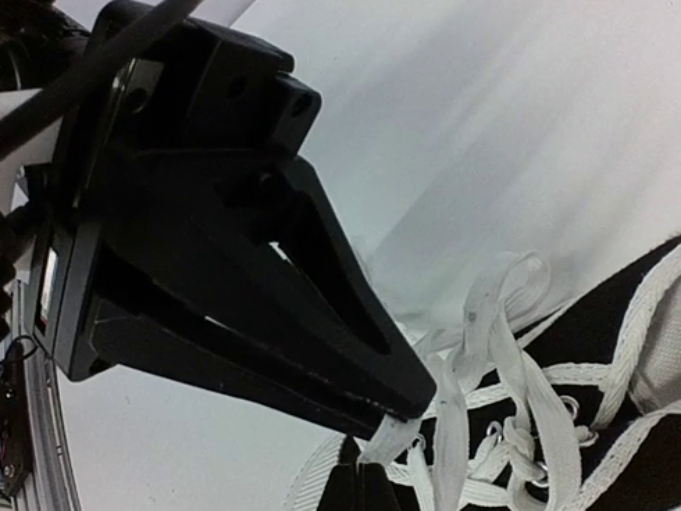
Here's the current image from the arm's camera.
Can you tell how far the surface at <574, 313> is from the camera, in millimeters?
It's about 132mm away.
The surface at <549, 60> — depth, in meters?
Estimated at 0.239m.
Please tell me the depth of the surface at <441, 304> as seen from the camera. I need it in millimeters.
The camera is 221mm from the surface at <441, 304>.
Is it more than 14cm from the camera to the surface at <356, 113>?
Yep.
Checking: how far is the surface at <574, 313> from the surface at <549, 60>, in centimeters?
It's about 17.5cm.
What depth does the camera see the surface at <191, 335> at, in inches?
That's 4.0in.
